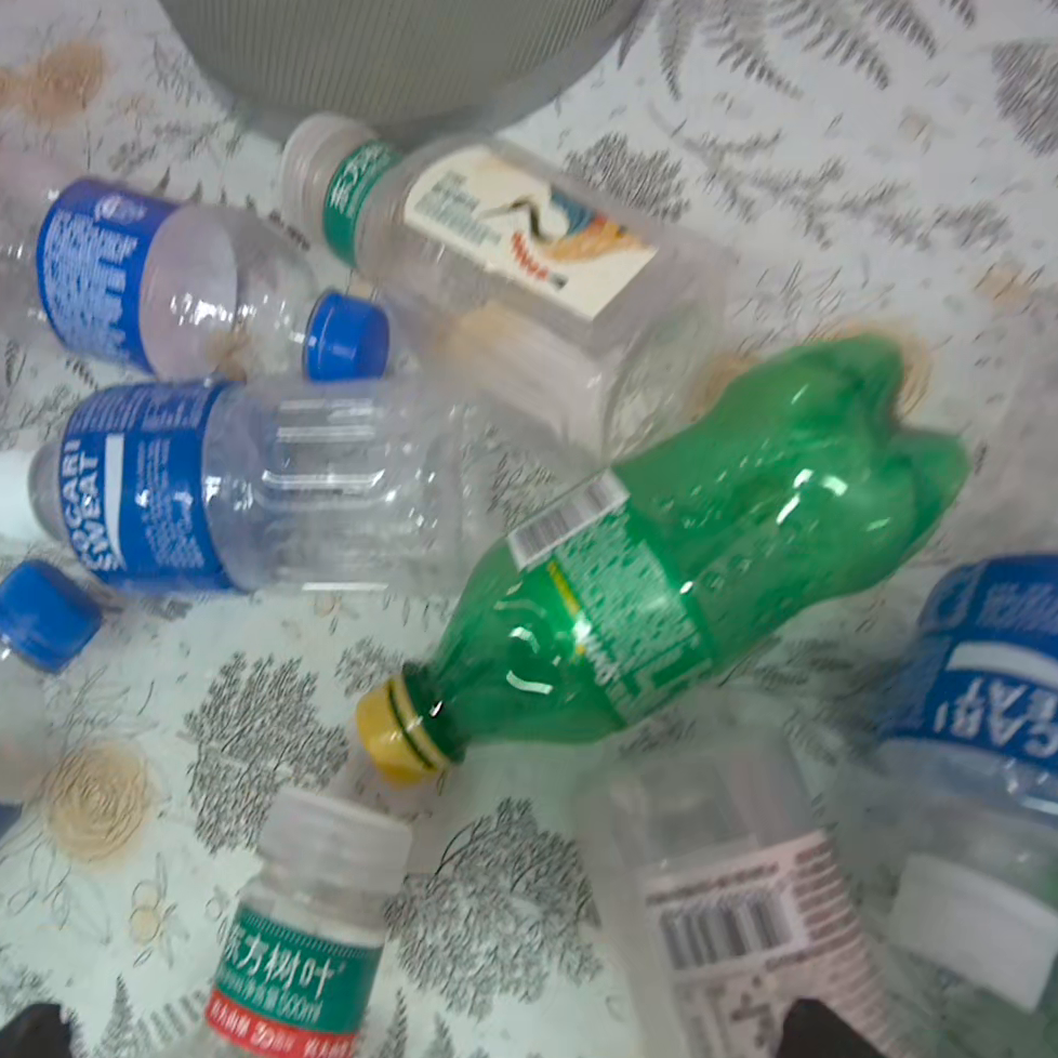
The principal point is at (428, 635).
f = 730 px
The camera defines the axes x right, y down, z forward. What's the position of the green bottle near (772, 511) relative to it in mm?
82, -27, 170
